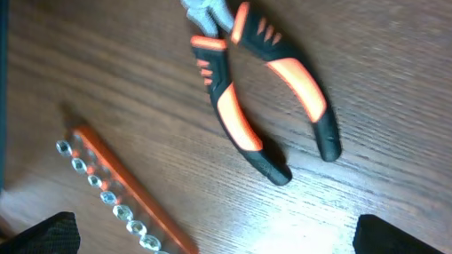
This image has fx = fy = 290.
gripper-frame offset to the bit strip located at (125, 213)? 5.5 cm to the left, then 5.0 cm down, then 6.3 cm forward
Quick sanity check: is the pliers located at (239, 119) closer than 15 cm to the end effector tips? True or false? true
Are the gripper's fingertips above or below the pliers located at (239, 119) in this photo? below
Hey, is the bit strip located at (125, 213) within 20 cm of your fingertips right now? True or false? true
